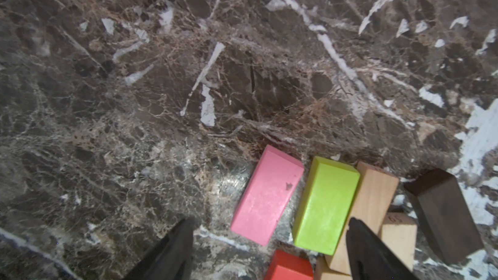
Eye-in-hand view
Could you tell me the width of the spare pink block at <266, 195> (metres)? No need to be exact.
Close to 0.03 metres.

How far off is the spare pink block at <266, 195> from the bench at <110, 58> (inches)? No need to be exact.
They're about 5 inches apart.

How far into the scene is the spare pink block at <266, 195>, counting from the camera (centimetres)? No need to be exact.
About 14 centimetres from the camera.

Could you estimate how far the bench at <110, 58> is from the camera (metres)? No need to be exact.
It's 0.14 metres away.

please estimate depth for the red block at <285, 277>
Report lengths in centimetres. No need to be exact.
The red block at <285, 277> sits about 15 centimetres away.

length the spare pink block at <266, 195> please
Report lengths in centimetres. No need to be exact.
6 centimetres or so.

